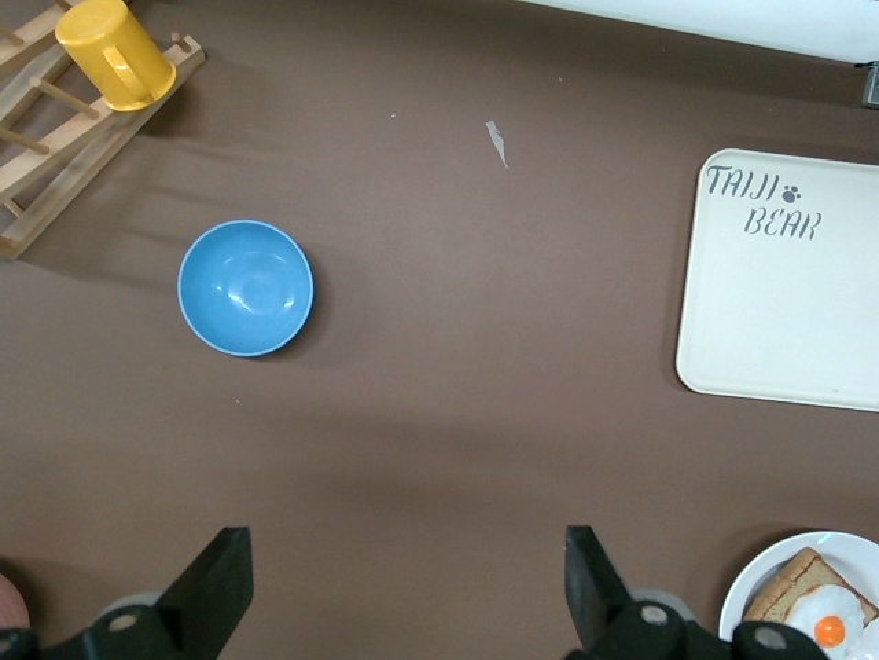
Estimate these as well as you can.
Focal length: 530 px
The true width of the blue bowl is 13.1 cm.
